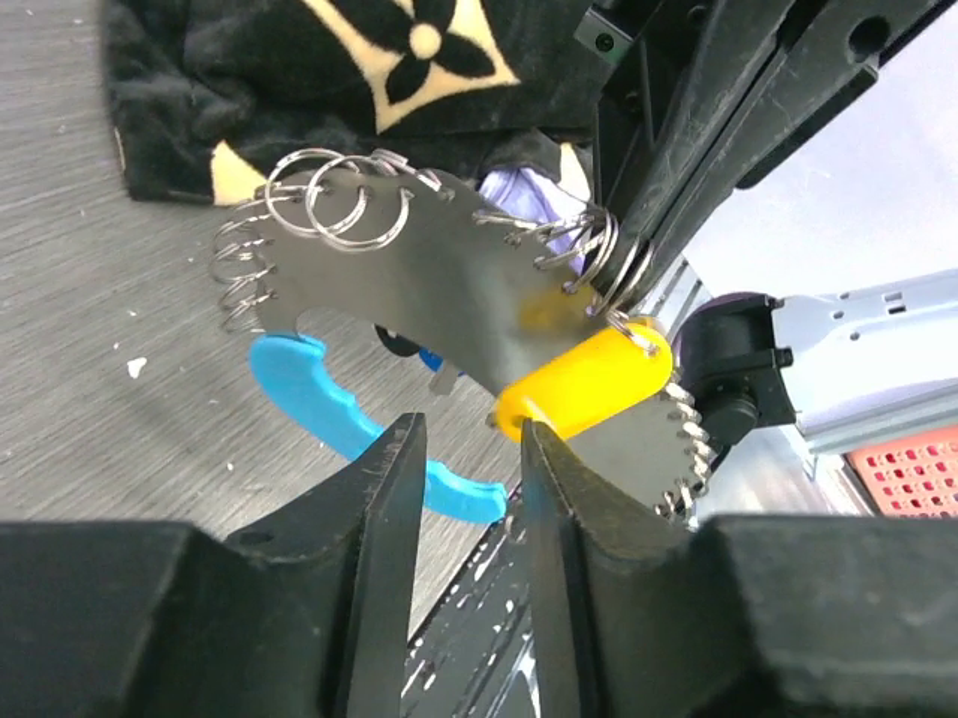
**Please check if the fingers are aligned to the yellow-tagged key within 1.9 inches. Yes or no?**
Yes

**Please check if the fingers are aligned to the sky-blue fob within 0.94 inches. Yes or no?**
No

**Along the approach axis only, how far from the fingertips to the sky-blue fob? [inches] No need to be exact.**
Around 1 inch

